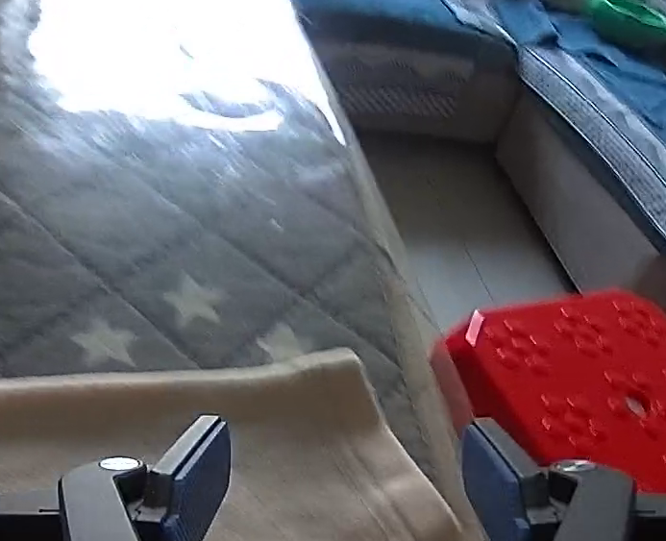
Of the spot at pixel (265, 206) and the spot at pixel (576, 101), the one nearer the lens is the spot at pixel (265, 206).
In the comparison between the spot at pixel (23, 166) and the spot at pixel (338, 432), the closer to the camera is the spot at pixel (338, 432).
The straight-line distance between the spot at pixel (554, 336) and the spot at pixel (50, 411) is 19.8 inches.
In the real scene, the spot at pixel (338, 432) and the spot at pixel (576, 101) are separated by 56.0 inches, point to point.
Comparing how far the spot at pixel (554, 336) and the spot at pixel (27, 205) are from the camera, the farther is the spot at pixel (554, 336).
